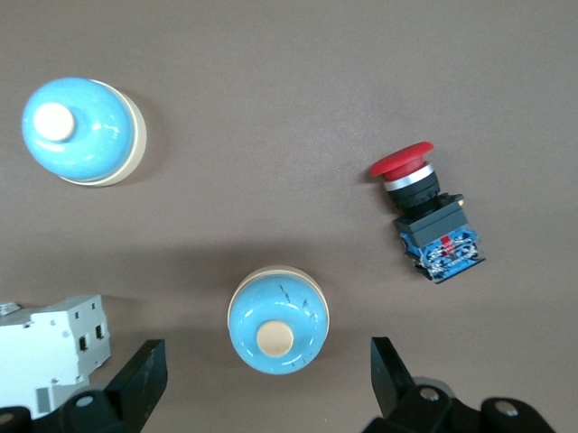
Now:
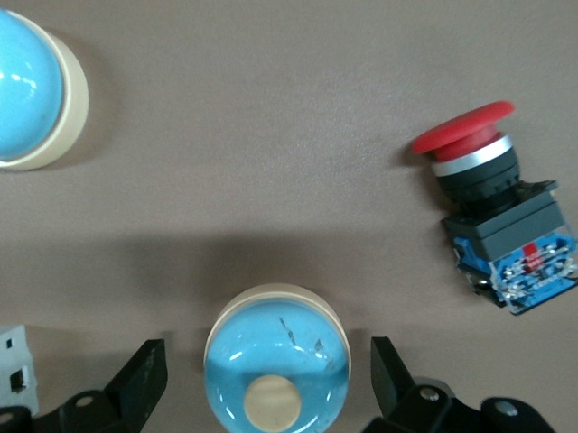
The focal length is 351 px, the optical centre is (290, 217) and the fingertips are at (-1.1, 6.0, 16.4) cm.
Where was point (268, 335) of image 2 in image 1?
[271, 296]
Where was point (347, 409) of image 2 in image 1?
[326, 348]
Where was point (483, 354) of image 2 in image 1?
[424, 315]
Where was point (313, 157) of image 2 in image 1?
[303, 176]
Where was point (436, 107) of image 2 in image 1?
[389, 141]
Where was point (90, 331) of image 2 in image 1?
[147, 299]
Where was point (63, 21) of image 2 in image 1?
[129, 83]
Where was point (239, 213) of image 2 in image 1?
[251, 215]
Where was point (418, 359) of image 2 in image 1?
[378, 318]
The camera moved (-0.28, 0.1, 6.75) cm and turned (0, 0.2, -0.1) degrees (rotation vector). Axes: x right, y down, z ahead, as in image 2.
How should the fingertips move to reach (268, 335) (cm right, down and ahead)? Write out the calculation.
In image 1: (271, 296)
Lens distortion: small
Without the rotation = (271, 296) rotated by (0, -0.2, 0.1) degrees = (270, 296)
Parallax in y = 296 - 335 = -39 px
Pixels from centre = 296 - 217 = 79 px
Depth = (focal length * move down - pixels from centre * move ahead) / parallax = (351 * 0.1 - 79 * 6.75) / (-39) = (35.1 - 533.25) / (-39) = -498.15 / (-39) = 12.8 cm
Right of the camera = (x - centre x) * depth / focal length = (268 - 290) * 12.8 / 351 = -0.8 cm
Down from the camera = (y - centre y) * depth / focal length = (335 - 217) * 12.8 / 351 = 4.3 cm
From the fingertips = (right, down, depth) - fingertips = (-0.8, 4.3, 12.8) - (-1.1, 6.0, 16.4) = (0.3, -1.7, -3.6) cm
Would the fingertips close on that exact spot? no
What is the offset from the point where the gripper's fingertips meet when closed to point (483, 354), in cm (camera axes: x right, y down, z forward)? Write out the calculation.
In image 1: (424, 315)
Lens distortion: small
Without the rotation = (424, 315) rotated by (0, -0.2, 0.1) degrees = (422, 315)
Parallax in x = 422 - 483 = -61 px
Pixels from centre = 422 - 290 = 132 px
Depth = (focal length * move right - pixels from centre * move ahead) / parallax = (351 * (-0.28) - 132 * 6.75) / (-61) = (-98.28 - 891) / (-61) = -989.28 / (-61) = 16.2 cm
Right of the camera = (x - centre x) * depth / focal length = (483 - 290) * 16.2 / 351 = 8.9 cm
Down from the camera = (y - centre y) * depth / focal length = (354 - 217) * 16.2 / 351 = 6.3 cm
From the fingertips = (right, down, depth) - fingertips = (8.9, 6.3, 16.2) - (-1.1, 6.0, 16.4) = (10.0, 0.3, -0.2) cm
Would the fingertips close on that exact spot? no
